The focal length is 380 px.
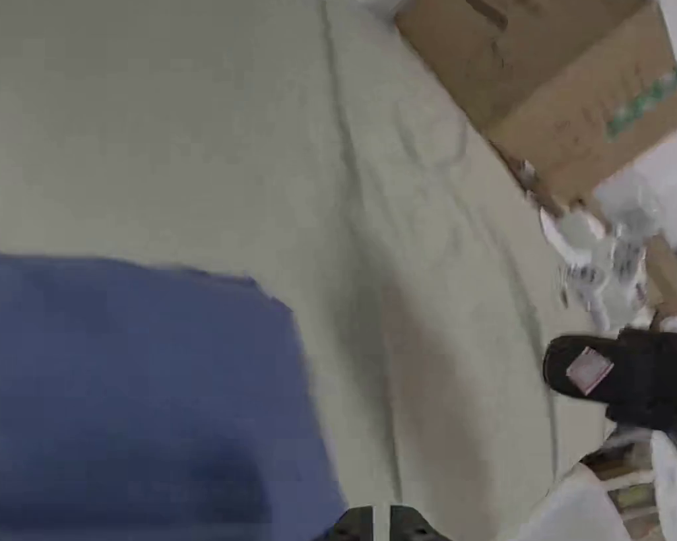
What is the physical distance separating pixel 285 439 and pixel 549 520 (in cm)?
25.0

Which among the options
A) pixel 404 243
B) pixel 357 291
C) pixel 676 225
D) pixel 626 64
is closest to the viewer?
pixel 357 291

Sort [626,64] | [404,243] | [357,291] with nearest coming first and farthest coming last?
[357,291] → [404,243] → [626,64]

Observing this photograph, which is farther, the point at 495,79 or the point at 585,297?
the point at 495,79

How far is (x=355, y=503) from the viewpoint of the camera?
164mm

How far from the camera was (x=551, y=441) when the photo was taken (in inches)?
11.52

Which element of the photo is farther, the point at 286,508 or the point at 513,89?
the point at 513,89

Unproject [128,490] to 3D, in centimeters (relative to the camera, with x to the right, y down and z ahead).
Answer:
(-8.3, 7.7, 11.2)

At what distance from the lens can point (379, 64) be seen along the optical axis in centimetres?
60.4

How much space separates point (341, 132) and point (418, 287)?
0.594 ft

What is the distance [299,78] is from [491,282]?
30.9 cm

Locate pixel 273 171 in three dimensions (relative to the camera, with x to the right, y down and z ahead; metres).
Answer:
(-0.049, -0.076, 0.279)

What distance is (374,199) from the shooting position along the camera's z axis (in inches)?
13.05

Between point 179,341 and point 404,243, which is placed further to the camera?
point 404,243

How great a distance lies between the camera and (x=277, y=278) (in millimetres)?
223

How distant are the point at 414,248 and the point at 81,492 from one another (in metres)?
0.29

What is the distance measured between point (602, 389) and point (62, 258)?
28.0cm

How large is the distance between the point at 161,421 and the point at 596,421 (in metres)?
0.49

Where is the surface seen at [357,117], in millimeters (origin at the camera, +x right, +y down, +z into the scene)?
(18, -176, 414)

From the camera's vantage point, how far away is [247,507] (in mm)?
132

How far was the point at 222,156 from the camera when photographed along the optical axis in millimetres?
258

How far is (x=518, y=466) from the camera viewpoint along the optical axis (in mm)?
247

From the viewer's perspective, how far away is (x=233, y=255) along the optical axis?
216mm
